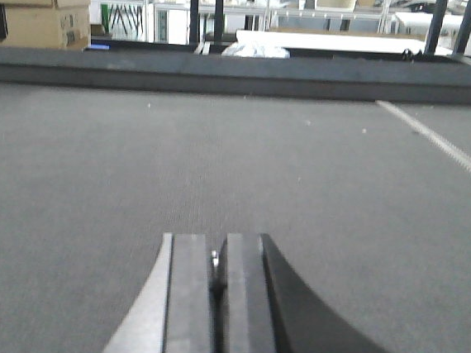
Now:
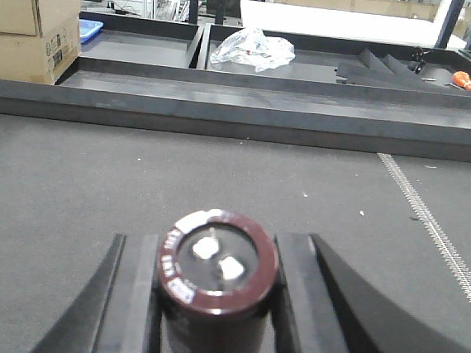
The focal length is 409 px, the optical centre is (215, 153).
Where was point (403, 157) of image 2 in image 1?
[401, 102]
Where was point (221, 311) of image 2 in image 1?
out of view
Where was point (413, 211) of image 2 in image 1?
[414, 129]
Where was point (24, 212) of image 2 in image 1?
[43, 132]
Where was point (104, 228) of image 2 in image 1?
[119, 140]
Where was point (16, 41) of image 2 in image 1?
[33, 10]
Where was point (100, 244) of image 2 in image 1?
[115, 149]
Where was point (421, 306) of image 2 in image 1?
[429, 178]
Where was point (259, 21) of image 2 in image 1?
[256, 41]
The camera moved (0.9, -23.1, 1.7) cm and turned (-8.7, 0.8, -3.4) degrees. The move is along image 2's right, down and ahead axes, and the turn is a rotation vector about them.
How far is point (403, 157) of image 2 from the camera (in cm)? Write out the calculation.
In image 1: (401, 102)
Lens distortion: small
Without the rotation = (401, 102) rotated by (8.7, -0.8, 3.4) degrees = (404, 49)
Parallax in y = 49 - 157 = -108 px
Pixels from centre = 49 - 153 = -104 px
Depth = (focal length * move down - pixels from centre * move ahead) / parallax = (409 * (-23.1) - (-104) * 1.7) / (-108) = (-9447.9 - (-176.8)) / (-108) = -9271.1 / (-108) = 85.8 cm
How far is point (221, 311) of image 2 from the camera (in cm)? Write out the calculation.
In image 1: out of view, so can't triangulate
Estimated depth ~ 9.0 cm
